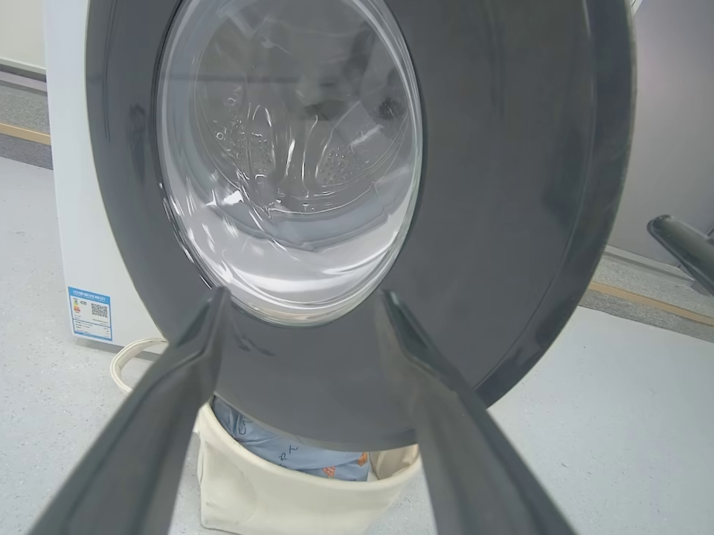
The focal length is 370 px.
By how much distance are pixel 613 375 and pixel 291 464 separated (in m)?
1.100

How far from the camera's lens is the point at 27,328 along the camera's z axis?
0.580 m

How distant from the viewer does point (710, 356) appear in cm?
148.6

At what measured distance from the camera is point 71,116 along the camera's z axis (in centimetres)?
37.0

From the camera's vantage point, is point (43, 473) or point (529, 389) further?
point (529, 389)

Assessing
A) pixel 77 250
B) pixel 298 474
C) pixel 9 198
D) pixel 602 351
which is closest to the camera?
pixel 298 474

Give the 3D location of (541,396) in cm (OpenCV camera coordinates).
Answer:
(44.2, 31.4, 93.8)

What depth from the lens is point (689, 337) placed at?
1.578 metres

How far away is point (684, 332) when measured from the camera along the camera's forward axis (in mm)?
1596

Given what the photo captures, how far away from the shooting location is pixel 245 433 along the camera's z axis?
0.385 meters

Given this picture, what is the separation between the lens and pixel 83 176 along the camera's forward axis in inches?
16.34

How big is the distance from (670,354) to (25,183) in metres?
2.176

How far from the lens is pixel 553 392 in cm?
96.5

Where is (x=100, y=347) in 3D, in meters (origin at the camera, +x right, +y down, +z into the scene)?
(-0.463, 0.147, 0.605)

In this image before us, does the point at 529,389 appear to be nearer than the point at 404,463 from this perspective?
No

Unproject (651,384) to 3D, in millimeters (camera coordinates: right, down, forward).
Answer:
(870, 348, 1159)

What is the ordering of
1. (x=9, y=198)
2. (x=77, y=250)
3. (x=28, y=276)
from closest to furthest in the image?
(x=77, y=250) → (x=28, y=276) → (x=9, y=198)

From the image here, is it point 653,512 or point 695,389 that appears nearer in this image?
point 653,512

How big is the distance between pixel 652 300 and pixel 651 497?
971mm

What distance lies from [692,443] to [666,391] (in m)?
0.189

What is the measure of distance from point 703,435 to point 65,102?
1574mm

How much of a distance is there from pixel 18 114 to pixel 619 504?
5.927 ft

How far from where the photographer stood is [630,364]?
1224 mm
